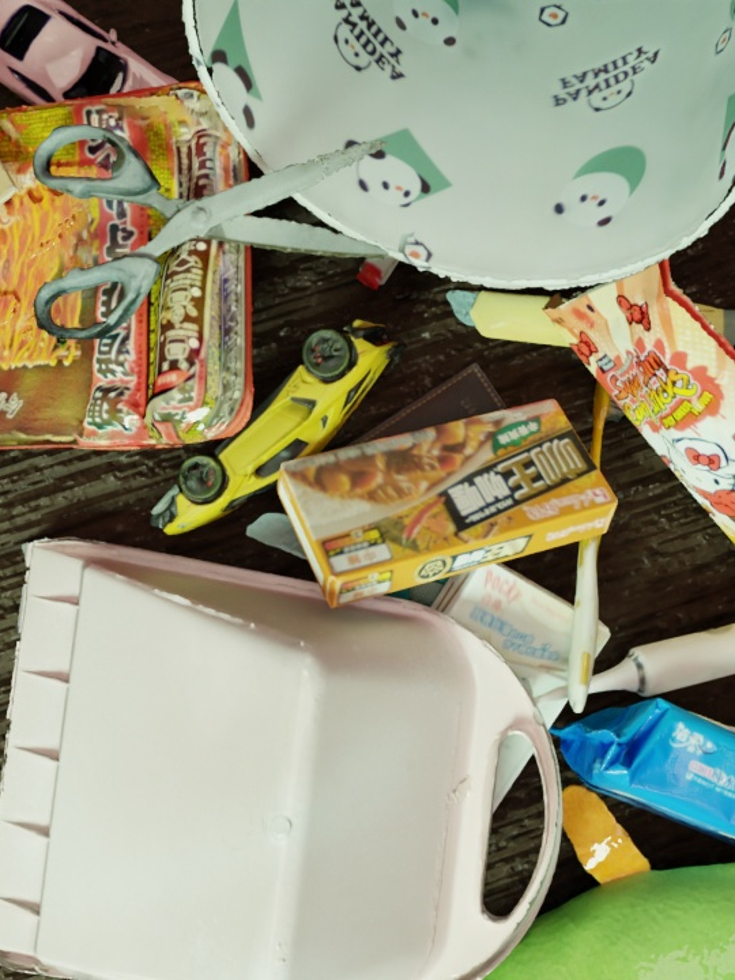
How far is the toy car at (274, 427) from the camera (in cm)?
63.4
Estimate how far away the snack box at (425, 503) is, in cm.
61.6
